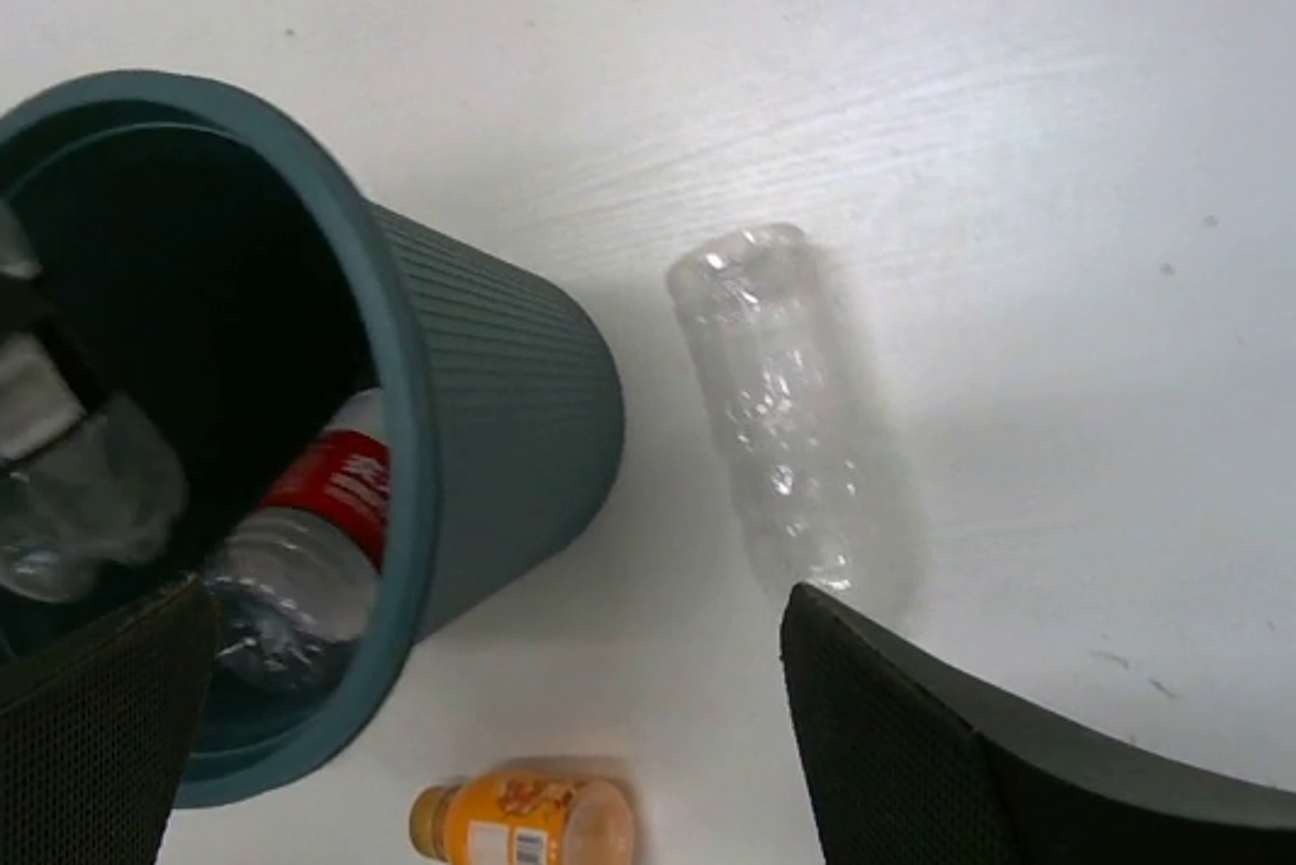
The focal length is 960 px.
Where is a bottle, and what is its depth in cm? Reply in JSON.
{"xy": [532, 836], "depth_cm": 45.2}
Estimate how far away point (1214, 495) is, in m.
0.378
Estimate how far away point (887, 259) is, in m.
0.421
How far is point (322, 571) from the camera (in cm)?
33.1
